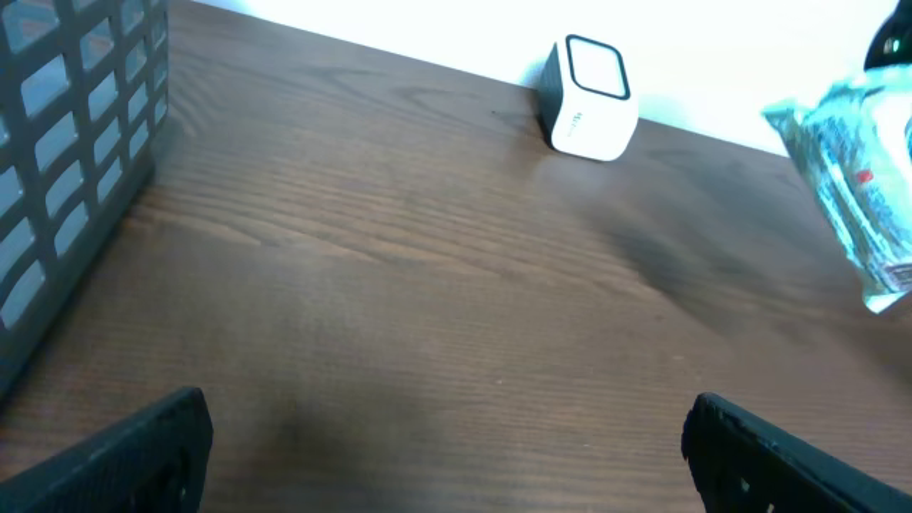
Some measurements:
viewer distance to the crinkled packet	21.7 cm
delta to the white barcode scanner (gripper frame)	right: 12.6 cm, up: 1.2 cm, forward: 40.8 cm
sideways and up-down fingertip shift to the crinkled packet	right: 18.4 cm, up: 2.9 cm
